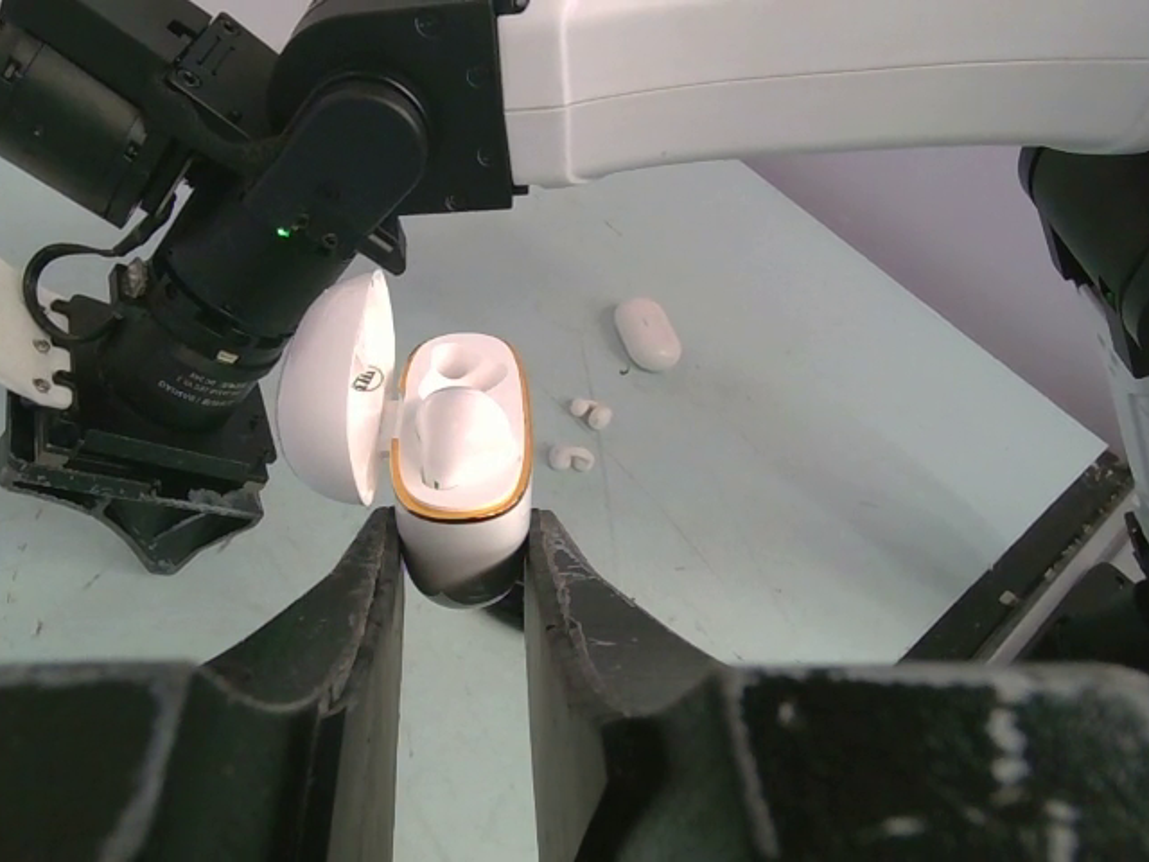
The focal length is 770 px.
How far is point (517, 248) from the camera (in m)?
0.62
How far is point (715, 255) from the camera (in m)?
0.68
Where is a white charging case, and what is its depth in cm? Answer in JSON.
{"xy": [433, 413], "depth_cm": 11.9}
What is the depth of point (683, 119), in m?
0.21
